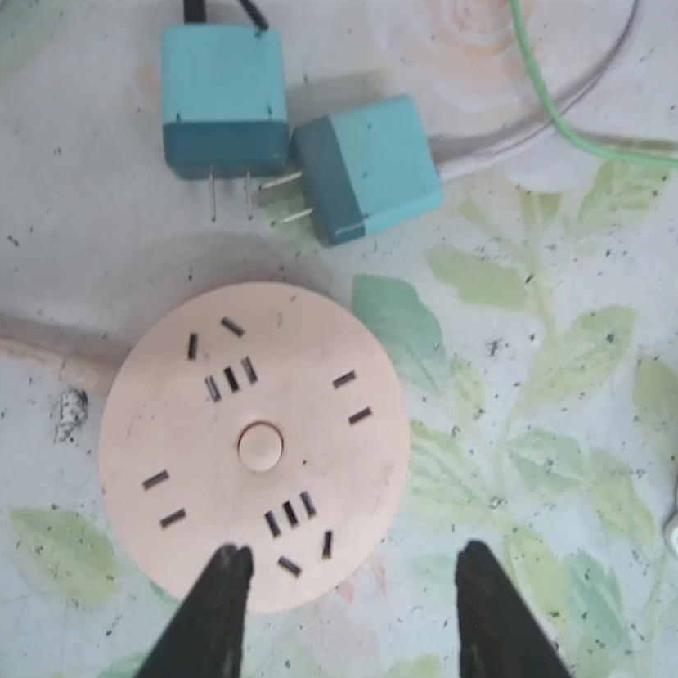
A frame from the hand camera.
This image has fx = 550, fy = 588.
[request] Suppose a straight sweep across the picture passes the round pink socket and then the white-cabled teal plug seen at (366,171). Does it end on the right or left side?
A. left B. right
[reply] B
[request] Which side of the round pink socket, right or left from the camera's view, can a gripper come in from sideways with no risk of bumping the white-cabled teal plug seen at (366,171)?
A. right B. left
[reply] B
